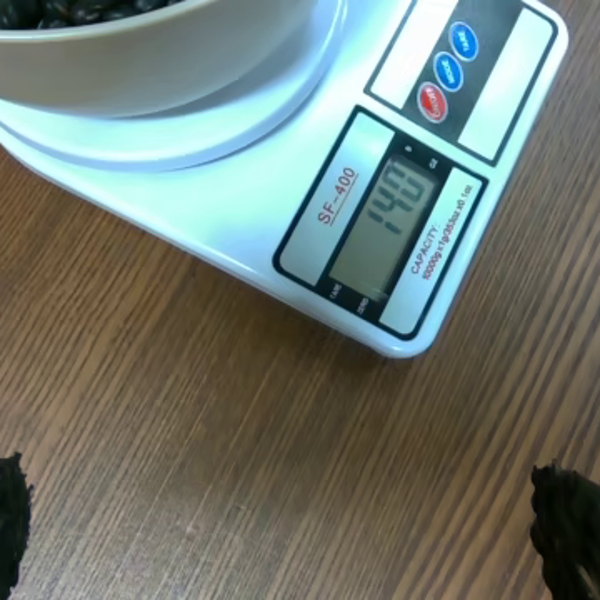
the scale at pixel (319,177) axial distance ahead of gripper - 4.6 in.
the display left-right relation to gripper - Right.
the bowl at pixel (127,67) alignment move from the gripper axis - Left by 1.4 in, up by 2.6 in.
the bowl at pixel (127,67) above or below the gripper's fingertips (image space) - Above.
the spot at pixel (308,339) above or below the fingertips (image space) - Above.
